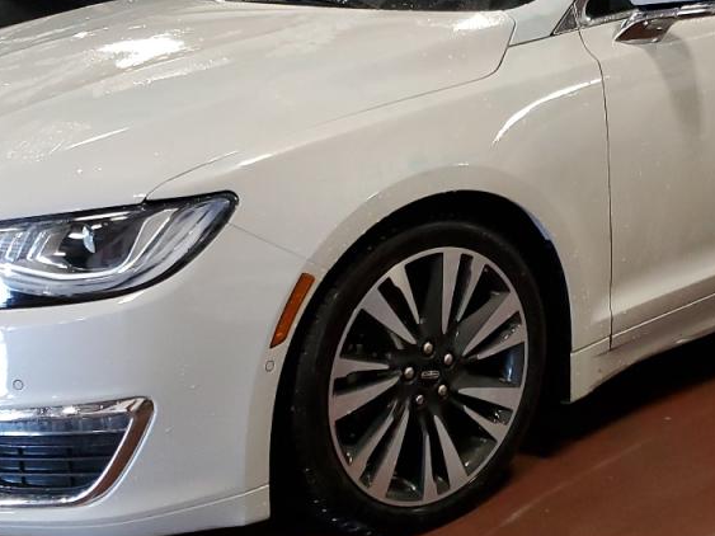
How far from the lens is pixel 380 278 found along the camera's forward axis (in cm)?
224

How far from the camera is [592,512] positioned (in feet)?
8.30

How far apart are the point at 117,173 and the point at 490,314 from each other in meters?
0.80

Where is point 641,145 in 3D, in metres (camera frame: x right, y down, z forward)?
(0.59, -0.25, 2.53)

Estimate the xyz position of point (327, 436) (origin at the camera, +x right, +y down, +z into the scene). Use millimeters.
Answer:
(-52, 299, 2234)

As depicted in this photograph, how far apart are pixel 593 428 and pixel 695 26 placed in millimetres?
960

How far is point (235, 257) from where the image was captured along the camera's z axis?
2028 mm

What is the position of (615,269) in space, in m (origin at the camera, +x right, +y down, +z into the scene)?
(0.54, 0.00, 2.56)

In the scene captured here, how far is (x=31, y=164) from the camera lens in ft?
6.82

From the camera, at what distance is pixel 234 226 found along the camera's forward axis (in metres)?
2.03

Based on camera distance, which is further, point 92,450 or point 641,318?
point 641,318

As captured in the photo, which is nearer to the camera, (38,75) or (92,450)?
(92,450)

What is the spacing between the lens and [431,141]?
224cm

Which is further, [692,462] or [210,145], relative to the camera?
[692,462]

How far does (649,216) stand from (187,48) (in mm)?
1019

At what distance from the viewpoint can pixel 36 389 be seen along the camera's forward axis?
200cm

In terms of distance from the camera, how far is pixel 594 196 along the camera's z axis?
248 centimetres

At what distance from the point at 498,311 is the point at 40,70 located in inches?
40.7

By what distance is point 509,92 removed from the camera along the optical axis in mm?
2358

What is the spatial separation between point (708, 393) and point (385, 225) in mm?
1235

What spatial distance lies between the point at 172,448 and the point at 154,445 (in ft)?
0.10
